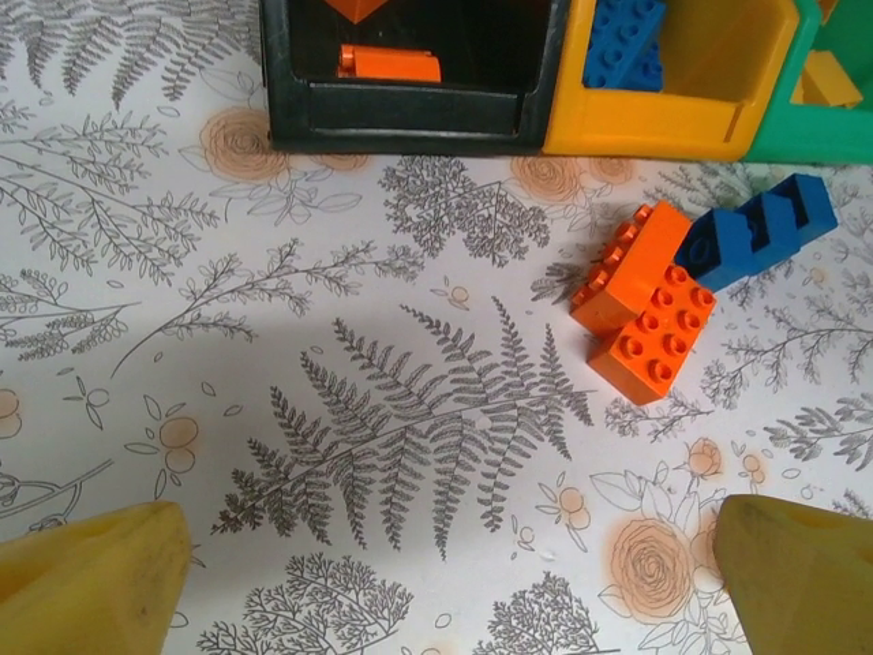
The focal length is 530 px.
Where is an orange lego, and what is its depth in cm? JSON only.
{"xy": [619, 287], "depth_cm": 22.6}
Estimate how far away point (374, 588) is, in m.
0.190
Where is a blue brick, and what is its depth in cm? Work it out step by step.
Pixel: (716, 258)
Opposite edges: (700, 218), (732, 283)
Size in pixels = sqrt((732 - 700)**2 + (283 - 218)**2) = 72 px
Real size ~ 3.6 cm
Distance from the camera = focal length * real size / size in pixels = 530 * 3.6 / 72 = 26.5 cm
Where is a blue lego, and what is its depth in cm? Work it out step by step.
Pixel: (805, 190)
Opposite edges: (791, 176), (825, 233)
Size in pixels = sqrt((825 - 791)**2 + (233 - 176)**2) = 66 px
Real size ~ 3.5 cm
Distance from the camera = focal length * real size / size in pixels = 530 * 3.5 / 66 = 28.1 cm
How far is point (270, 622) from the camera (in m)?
0.178
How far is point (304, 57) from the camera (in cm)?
25.8
